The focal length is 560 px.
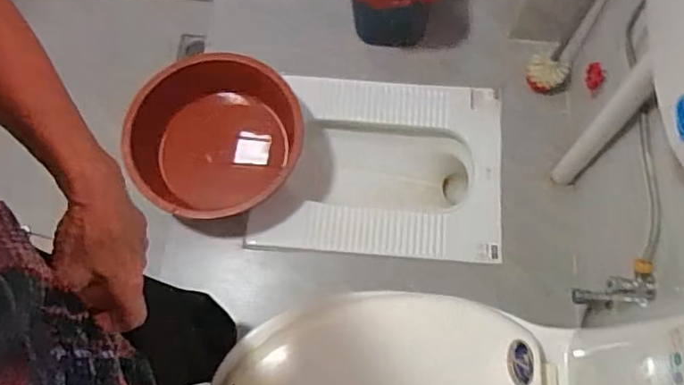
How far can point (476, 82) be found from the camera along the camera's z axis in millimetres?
1455

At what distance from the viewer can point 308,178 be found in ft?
4.93

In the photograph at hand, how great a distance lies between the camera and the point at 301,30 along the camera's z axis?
4.981ft

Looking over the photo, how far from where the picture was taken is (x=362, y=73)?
4.960ft

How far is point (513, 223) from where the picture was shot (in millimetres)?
1299

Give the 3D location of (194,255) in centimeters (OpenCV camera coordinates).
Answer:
(-32.5, 13.8, 128.7)

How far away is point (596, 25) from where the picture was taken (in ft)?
3.97

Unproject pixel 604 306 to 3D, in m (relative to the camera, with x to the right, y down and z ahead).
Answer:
(0.515, 0.223, 1.076)

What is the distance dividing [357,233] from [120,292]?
89.0cm

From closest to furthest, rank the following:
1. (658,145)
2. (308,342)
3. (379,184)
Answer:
1. (308,342)
2. (658,145)
3. (379,184)

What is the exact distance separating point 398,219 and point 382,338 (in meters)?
0.53

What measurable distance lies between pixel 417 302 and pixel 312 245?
507mm

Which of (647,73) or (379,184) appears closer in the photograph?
(647,73)

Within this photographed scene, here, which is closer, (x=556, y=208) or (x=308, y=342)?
(x=308, y=342)

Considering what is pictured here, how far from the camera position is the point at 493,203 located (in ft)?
4.33

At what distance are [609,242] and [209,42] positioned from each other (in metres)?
1.15

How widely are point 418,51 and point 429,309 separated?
86.8 cm

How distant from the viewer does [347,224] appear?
1.30 meters

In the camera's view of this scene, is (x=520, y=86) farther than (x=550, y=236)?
Yes

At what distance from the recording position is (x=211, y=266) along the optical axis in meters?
1.28

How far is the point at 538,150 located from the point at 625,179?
0.21 m

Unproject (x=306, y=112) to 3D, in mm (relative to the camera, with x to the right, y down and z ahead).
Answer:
(-86, -206, 1445)

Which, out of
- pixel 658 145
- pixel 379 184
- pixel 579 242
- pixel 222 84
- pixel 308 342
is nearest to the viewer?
pixel 308 342
